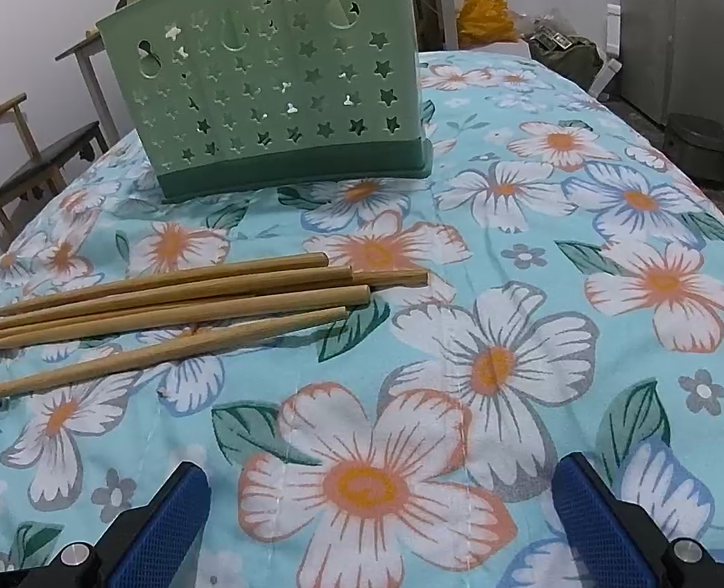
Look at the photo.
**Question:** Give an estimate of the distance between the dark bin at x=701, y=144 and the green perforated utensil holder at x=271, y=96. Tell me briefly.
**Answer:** About 146.0 cm apart.

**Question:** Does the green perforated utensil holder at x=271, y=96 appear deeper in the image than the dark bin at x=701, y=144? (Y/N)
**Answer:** N

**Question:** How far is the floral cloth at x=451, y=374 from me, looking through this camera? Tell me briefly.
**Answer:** It's about 12.5 cm away.

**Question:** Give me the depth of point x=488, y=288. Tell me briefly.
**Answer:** It's roughly 15.1 cm from the lens.

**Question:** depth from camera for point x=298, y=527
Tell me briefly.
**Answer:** That's 9.5 cm.

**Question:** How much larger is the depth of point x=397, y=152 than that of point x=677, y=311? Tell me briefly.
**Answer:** Looks like 10.2 cm.

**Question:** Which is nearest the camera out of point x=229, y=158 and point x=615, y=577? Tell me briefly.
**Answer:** Point x=615, y=577 is in front.

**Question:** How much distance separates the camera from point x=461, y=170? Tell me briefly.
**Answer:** Point x=461, y=170 sits about 22.2 cm away.

